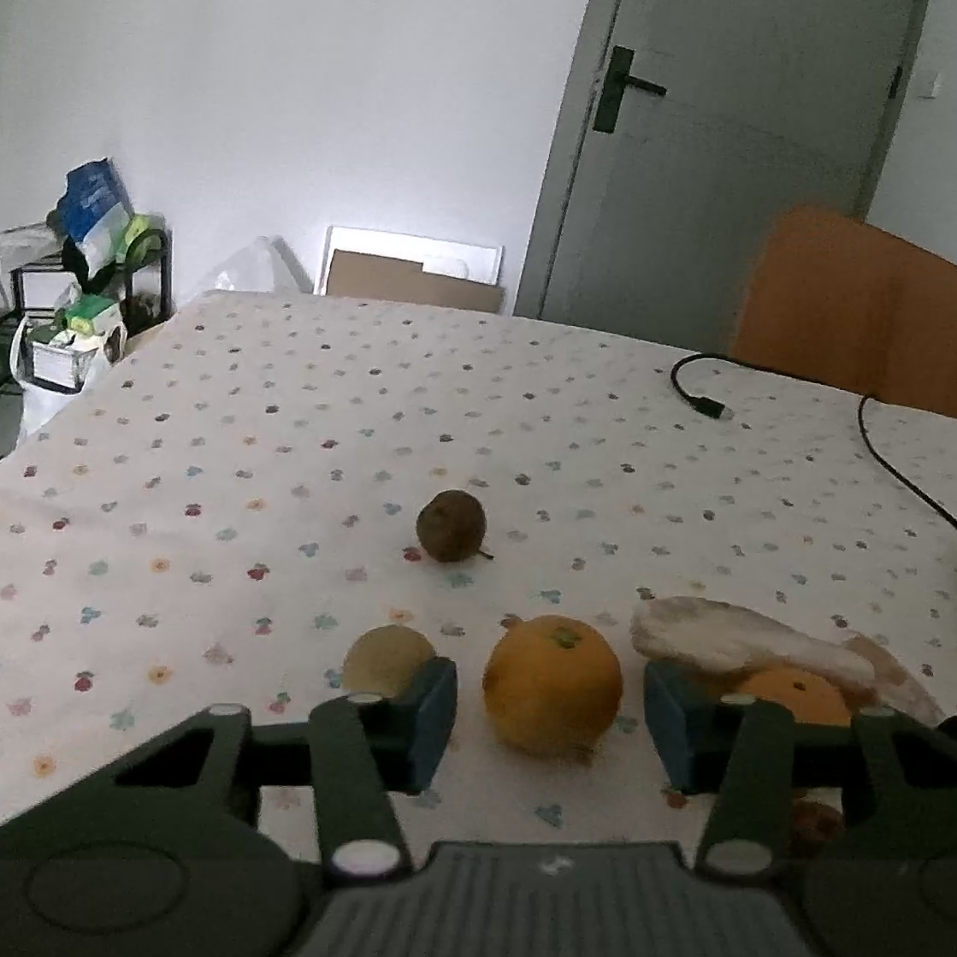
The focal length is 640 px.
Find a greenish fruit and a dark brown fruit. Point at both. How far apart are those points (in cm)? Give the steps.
Greenish fruit: pixel (388, 662), depth ≈ 15.8 cm
Dark brown fruit: pixel (451, 525), depth ≈ 22.0 cm
Offset across the image ≈ 3.6 cm
Depth offset = 22.0 - 15.8 = 6.2 cm
Straight-line distance = √(offset across the image² + depth offset²) = √(3.6² + 6.2²) = 7.2 cm
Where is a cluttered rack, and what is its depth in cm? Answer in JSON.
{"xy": [74, 292], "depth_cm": 120.6}
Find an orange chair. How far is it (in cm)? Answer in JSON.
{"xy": [887, 318], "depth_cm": 68.3}
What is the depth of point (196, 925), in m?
0.043
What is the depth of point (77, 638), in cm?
15.5
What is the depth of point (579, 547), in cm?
25.2
